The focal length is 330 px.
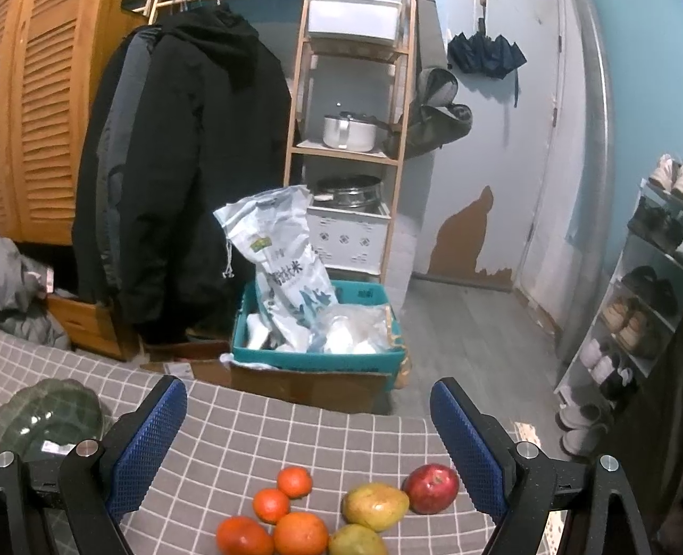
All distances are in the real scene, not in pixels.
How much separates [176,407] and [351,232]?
76.9 centimetres

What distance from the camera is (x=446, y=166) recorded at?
1.54 meters

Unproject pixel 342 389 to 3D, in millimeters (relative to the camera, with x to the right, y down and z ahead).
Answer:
(4, 238, 671)

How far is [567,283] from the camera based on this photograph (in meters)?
1.44

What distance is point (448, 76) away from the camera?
2.494 ft

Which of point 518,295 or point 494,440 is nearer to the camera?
point 494,440

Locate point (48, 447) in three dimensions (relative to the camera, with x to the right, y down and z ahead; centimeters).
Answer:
(-42.9, 25.1, 28.9)

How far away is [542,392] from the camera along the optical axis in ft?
3.54

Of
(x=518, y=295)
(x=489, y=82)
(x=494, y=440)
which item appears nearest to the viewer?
(x=494, y=440)

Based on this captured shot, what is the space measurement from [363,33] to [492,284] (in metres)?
1.59

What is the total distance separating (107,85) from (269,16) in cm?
62.4

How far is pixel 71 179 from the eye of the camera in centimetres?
62.8

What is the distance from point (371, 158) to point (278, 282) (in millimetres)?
404

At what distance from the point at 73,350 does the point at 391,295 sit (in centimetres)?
127.0

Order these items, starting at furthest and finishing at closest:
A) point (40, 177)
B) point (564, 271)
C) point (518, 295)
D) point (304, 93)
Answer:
point (518, 295), point (564, 271), point (304, 93), point (40, 177)

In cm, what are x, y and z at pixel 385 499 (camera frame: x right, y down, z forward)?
(5.5, 24.6, 30.3)

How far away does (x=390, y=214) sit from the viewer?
0.84 meters

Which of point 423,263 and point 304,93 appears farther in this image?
point 423,263

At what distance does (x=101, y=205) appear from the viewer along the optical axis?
58.2 cm

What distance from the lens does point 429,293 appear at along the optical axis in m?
1.68

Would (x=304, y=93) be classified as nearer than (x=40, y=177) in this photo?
No

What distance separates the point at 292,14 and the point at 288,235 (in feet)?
2.70

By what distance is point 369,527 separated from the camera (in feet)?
0.94
